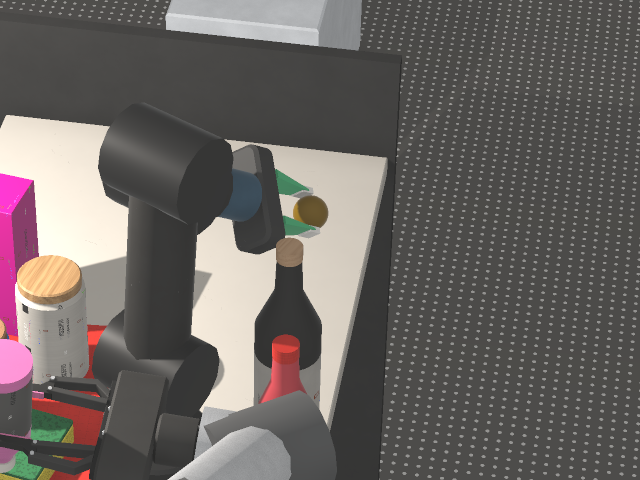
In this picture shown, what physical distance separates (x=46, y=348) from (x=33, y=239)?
0.523ft

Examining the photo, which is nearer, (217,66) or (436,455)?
(217,66)

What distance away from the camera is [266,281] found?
3.04 metres

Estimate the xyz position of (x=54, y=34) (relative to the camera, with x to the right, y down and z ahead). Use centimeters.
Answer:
(-35.4, -27.4, 320.5)

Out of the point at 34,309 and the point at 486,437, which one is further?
the point at 486,437

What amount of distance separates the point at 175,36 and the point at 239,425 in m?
0.85

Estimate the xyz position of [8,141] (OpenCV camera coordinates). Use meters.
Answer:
(-0.423, -0.134, 3.257)

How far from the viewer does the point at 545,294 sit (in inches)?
168.63

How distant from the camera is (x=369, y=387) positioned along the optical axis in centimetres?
351.8

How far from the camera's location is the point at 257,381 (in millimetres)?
2728

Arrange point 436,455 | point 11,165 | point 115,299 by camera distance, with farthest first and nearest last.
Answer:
point 436,455 > point 11,165 > point 115,299

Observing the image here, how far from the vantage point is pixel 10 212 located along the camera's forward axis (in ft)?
9.28

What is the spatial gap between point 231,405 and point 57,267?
26.5 cm

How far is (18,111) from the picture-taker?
3.30 metres

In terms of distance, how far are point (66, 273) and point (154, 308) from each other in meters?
0.23

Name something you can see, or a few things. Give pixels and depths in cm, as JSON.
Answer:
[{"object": "ball", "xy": [311, 211], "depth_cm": 285.8}]

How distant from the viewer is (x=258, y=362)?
8.881 feet

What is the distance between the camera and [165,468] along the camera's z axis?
2.73m
